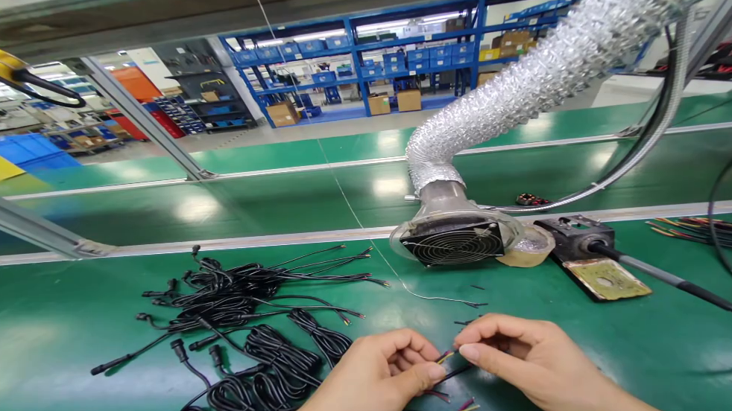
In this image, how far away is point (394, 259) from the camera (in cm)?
41.8

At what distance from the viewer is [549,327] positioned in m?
0.17

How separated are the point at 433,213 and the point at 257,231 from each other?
857 millimetres

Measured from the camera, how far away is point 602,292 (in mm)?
271

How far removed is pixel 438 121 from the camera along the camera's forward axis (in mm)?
328

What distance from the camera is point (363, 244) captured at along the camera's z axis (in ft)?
1.52

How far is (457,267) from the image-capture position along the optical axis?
36.8 centimetres

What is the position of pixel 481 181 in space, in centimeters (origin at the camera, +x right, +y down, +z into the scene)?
(33.5, -9.4, 65.5)

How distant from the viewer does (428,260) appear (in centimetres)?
33.7

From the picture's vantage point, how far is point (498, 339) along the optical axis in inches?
8.64

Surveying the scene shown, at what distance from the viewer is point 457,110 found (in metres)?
0.30

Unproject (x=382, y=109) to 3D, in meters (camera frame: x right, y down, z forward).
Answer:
(0.318, -2.266, 4.251)

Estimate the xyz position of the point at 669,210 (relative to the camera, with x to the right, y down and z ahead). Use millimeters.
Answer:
(580, 12, 393)

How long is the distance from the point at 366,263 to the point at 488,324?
238 millimetres
